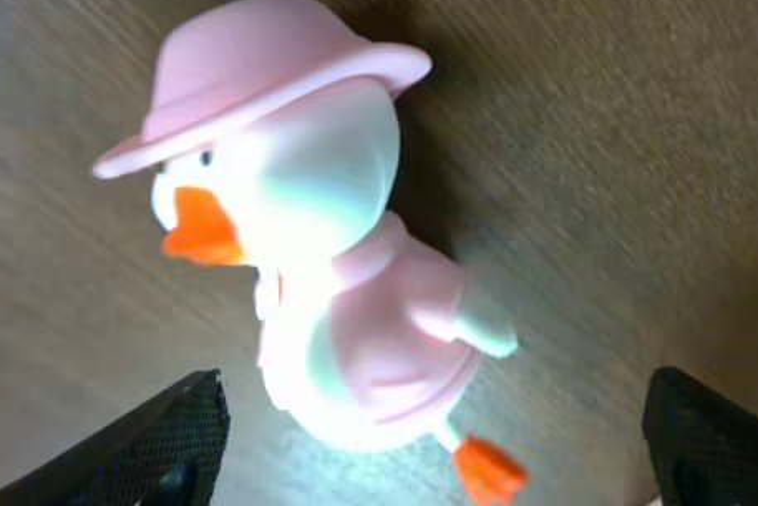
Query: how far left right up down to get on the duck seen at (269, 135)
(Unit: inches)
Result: 1.2in left, 1.6in up
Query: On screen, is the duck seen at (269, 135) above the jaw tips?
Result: yes
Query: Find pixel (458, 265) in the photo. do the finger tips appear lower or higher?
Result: lower
